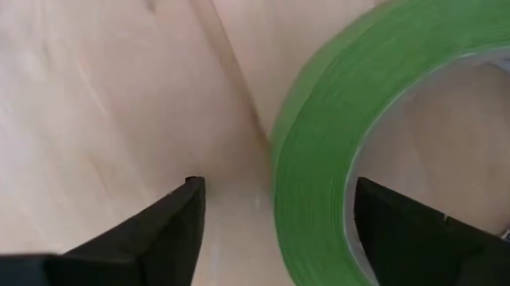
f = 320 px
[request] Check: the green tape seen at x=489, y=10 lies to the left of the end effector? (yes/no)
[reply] No.
